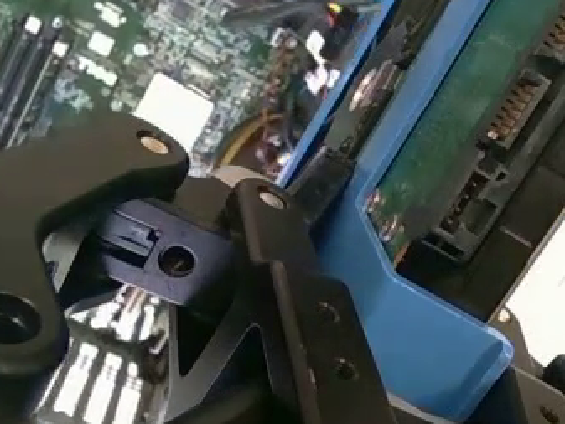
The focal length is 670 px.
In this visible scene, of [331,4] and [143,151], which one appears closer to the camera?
[143,151]

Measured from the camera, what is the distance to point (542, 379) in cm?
11.6

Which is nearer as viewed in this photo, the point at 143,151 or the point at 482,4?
the point at 143,151

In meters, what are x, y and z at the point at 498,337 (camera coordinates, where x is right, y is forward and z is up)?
(0.037, 0.109, -0.021)

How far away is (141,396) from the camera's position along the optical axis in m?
0.52

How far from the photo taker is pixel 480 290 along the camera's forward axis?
11.4 centimetres

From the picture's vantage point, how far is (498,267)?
0.11 metres

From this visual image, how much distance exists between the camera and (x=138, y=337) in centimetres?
54.8

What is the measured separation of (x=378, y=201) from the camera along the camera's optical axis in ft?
0.45

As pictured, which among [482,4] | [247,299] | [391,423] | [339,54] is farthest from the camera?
[339,54]

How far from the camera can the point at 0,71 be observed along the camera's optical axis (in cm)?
47.6

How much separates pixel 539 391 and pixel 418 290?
0.083 ft

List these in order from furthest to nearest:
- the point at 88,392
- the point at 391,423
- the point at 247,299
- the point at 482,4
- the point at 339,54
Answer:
the point at 88,392 > the point at 339,54 > the point at 482,4 > the point at 247,299 > the point at 391,423

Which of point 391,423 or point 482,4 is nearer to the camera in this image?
point 391,423

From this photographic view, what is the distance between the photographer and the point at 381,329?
110mm

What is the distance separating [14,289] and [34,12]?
43.4cm

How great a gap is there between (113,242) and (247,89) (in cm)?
39.3

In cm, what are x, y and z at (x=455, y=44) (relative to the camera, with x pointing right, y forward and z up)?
(3.5, 13.4, 3.4)

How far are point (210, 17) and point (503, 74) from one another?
1.263 ft

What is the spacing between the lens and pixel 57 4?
0.46 meters

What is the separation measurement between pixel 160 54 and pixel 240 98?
6.3cm

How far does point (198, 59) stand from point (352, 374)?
0.42m

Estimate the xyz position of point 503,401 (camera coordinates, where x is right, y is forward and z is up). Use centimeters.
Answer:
(3.5, 10.1, -3.0)
